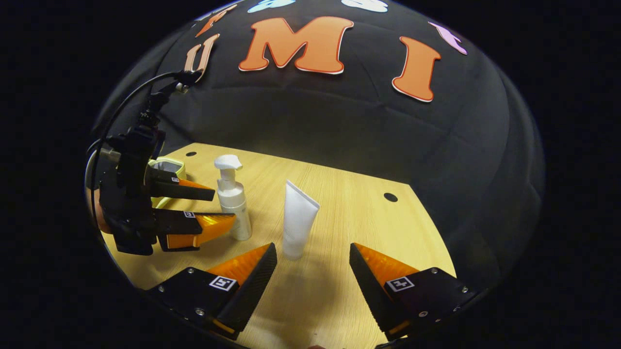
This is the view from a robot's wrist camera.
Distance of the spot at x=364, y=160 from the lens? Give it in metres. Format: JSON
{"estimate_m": 0.548}
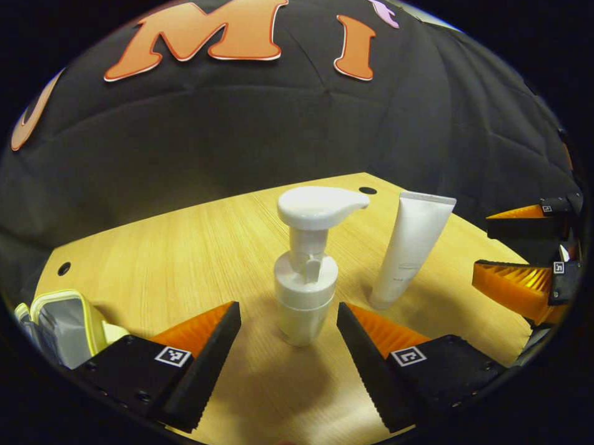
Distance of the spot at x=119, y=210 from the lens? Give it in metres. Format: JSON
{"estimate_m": 0.369}
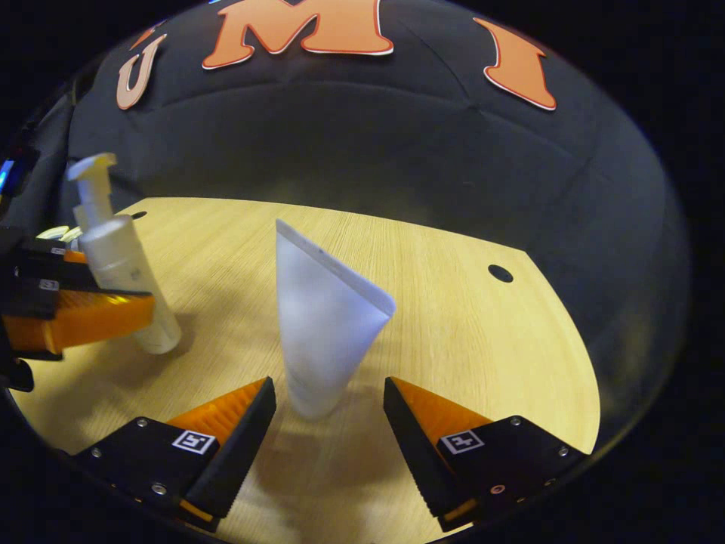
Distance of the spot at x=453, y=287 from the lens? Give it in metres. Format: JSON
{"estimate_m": 0.340}
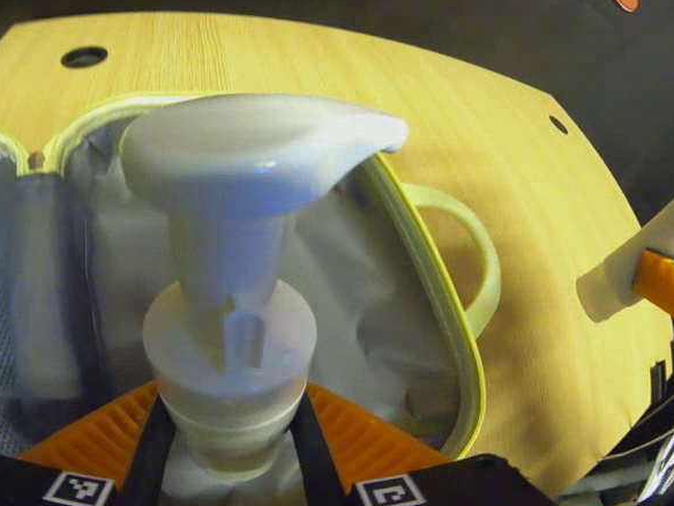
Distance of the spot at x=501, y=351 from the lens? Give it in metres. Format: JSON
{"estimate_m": 0.314}
